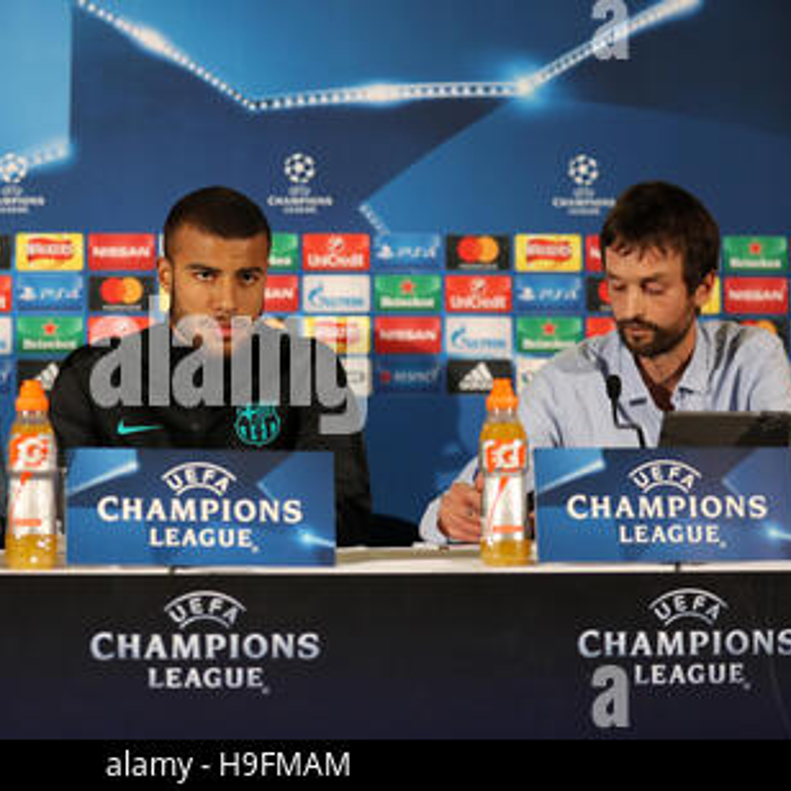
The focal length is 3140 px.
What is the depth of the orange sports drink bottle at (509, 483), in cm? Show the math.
Endpoints: (504, 377), (507, 566)
Physical span ≈ 22.9 cm
Span in the image = √((507 − 504)² + (566 − 377)²) = 189 px
Depth = focal length × physical span / span in the image = 3140 × 22.9 / 189 = 380.5 cm
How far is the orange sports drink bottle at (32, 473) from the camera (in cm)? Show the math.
Endpoints: (32, 379), (31, 568)
Physical span ≈ 22.7 cm
Span in the image = √((32 − 31)² + (568 − 379)²) = 189 px
Depth = focal length × physical span / span in the image = 3140 × 22.7 / 189 = 377.1 cm
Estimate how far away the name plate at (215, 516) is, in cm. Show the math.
Endpoints: (63, 507), (334, 507)
Physical span ≈ 32.6 cm
Span in the image = 334 − 63 = 271 px
Depth = focal length × physical span / span in the image = 3140 × 32.6 / 271 = 377.7 cm
